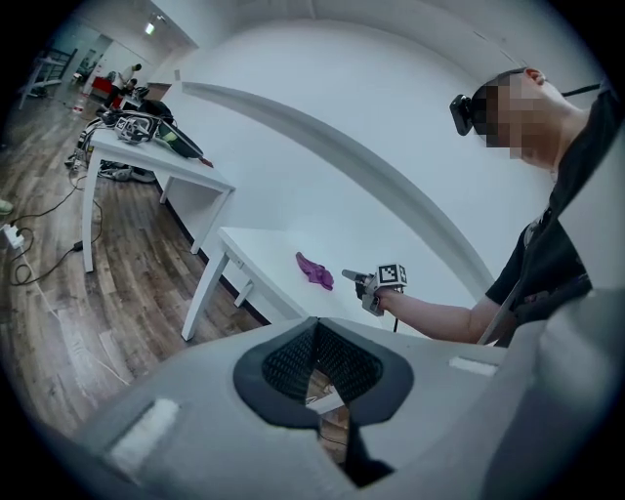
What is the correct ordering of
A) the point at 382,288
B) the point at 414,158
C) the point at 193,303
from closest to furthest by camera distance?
the point at 382,288 < the point at 193,303 < the point at 414,158

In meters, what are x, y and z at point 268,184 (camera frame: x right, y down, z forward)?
(-0.340, -0.453, 1.019)

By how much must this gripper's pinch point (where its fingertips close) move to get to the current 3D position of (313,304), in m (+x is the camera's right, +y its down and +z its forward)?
(-0.009, 0.138, 0.352)

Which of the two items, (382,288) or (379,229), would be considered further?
(379,229)

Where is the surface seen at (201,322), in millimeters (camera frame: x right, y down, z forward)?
(-728, 502, 756)

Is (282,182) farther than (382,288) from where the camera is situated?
Yes

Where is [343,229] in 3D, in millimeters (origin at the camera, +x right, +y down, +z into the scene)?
(187, -107, 941)

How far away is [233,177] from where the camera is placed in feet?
3.52

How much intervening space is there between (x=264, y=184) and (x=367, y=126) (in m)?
0.80

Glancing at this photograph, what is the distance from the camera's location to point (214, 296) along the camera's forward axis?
3.241 ft

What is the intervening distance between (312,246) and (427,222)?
78.4cm

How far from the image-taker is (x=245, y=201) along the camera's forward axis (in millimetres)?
1061

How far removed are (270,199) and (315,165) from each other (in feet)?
1.31

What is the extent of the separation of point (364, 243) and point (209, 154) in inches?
62.88

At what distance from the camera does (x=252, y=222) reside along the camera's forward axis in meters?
1.06

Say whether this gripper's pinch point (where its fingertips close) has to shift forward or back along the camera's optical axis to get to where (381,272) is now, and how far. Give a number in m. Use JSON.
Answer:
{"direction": "forward", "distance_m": 0.292}

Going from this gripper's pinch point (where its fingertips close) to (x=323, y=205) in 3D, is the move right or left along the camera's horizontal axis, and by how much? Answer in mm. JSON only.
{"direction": "right", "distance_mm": 54}

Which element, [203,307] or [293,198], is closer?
[203,307]

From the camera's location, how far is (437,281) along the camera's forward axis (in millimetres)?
833

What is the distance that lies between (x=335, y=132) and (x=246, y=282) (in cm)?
124.4

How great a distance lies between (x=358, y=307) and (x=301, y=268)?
14.54 inches

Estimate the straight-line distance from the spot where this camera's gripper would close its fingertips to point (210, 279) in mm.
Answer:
566

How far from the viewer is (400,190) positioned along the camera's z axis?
2.795 feet

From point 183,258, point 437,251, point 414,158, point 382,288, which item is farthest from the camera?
point 183,258

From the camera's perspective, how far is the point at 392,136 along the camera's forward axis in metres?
0.70

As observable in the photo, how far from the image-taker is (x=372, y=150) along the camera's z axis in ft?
2.39

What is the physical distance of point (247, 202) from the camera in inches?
41.66
